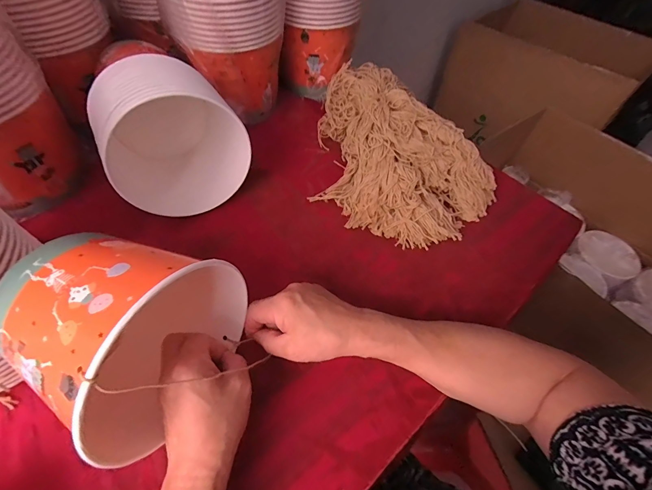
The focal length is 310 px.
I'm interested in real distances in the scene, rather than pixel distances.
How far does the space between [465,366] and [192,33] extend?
0.526m

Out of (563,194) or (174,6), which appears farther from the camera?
(563,194)

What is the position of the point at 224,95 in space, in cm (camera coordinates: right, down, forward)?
(-16.3, -24.1, 50.4)

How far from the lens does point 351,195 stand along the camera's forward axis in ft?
1.547

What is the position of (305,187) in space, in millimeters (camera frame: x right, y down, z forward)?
(-32, -92, 497)

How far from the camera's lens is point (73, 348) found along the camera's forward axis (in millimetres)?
198

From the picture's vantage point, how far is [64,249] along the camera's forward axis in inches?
10.21

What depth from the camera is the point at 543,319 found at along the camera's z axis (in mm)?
668

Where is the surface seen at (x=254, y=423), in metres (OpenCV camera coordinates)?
(-0.072, 0.180, 0.317)

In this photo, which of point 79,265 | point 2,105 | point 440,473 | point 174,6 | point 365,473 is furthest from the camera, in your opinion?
point 440,473

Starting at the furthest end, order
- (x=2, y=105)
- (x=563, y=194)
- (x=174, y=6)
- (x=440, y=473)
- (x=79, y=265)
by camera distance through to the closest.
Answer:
(x=563, y=194) → (x=440, y=473) → (x=174, y=6) → (x=2, y=105) → (x=79, y=265)

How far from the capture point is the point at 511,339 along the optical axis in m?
0.318

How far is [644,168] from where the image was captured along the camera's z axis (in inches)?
32.28

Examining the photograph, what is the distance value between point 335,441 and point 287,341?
109mm

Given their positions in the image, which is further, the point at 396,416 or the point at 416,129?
the point at 416,129

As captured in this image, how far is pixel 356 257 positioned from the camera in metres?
0.422

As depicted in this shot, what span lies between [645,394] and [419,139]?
0.639 meters

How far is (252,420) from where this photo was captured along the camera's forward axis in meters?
0.318

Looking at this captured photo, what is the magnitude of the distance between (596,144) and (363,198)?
2.750 feet

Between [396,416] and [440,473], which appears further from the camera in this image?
[440,473]

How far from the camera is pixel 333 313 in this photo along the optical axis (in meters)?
0.301

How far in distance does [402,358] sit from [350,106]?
15.56 inches

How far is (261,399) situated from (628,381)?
27.65 inches
